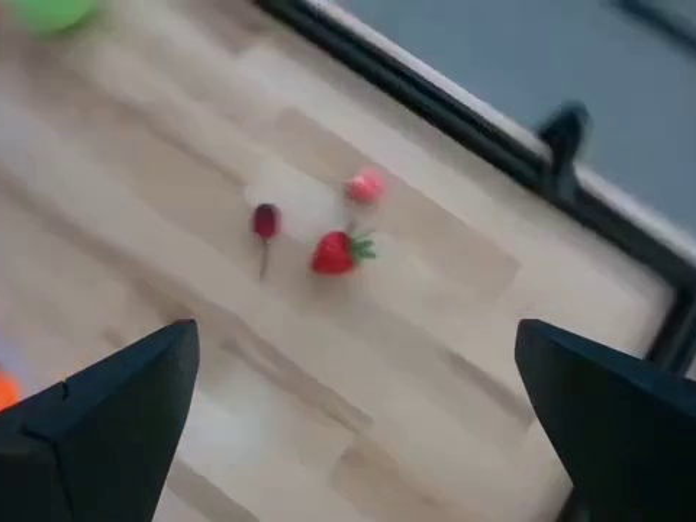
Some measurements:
distance from the spot at (221, 374) to the cherry at (264, 222) is roughly 11.4 centimetres
The strawberry at (335, 253) lies at roughly 33.5 centimetres from the camera.
Of the spot at (527, 22) and the spot at (574, 184), the one sitting further away is the spot at (527, 22).
In the real scene, the strawberry at (335, 253) and the pink ball at (364, 184) are separated by 5.6 centimetres, point to point.
